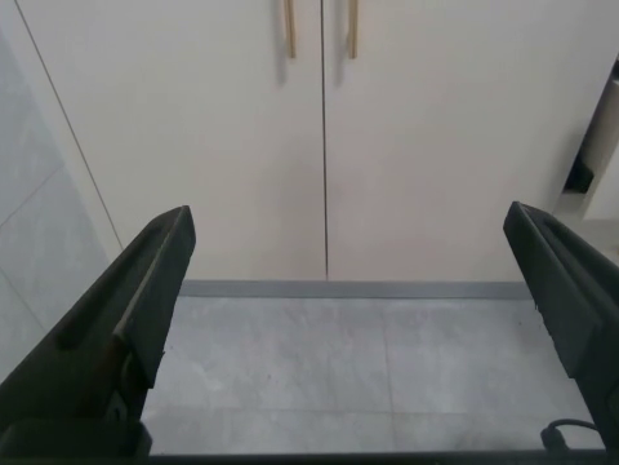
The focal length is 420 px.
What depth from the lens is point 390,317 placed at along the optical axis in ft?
3.106

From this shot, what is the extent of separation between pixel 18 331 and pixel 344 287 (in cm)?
62.1

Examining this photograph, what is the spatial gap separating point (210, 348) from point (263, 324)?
4.95 inches

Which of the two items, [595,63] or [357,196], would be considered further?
[357,196]

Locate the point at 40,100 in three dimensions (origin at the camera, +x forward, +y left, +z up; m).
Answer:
(0.647, 0.411, 0.202)

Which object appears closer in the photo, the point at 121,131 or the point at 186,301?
the point at 121,131

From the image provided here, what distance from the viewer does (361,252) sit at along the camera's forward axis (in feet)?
2.716

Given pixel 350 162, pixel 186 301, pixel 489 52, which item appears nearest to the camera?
pixel 489 52

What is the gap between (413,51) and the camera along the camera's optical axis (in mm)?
566

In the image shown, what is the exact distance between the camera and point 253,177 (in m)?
0.720

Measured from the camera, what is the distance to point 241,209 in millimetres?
769

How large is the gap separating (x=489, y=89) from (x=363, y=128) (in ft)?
0.625

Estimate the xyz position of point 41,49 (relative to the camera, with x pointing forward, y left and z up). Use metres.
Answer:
(0.596, 0.377, 0.257)

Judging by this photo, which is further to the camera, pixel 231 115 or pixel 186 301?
pixel 186 301

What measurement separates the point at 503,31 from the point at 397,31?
140 mm

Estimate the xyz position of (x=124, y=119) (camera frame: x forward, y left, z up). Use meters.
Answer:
(0.662, 0.289, 0.176)

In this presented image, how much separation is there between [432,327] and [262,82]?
0.632 m

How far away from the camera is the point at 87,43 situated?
58.7 centimetres

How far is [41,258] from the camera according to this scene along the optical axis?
2.176 feet

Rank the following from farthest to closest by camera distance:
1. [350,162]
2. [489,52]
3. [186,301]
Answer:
[186,301] > [350,162] > [489,52]

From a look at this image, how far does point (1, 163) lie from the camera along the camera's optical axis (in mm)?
584

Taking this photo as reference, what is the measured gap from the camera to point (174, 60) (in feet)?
1.950

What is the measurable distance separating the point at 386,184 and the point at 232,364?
1.639 ft
